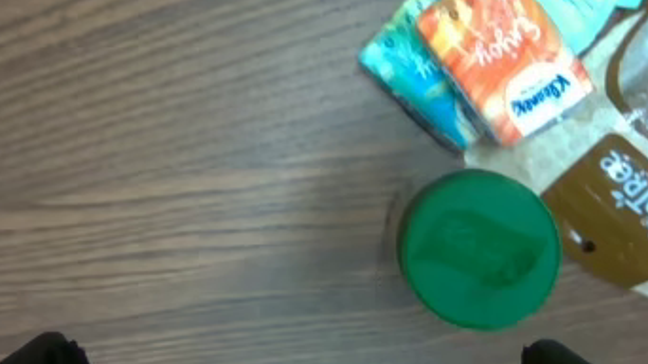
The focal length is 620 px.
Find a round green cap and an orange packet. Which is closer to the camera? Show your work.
Round green cap: pixel (478, 243), depth ≈ 25.4 cm
Orange packet: pixel (491, 33), depth ≈ 28.4 cm
Comparison: 25.4 < 28.4
Closer: round green cap
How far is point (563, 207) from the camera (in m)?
0.312
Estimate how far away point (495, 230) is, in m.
0.254
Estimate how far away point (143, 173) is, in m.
0.347
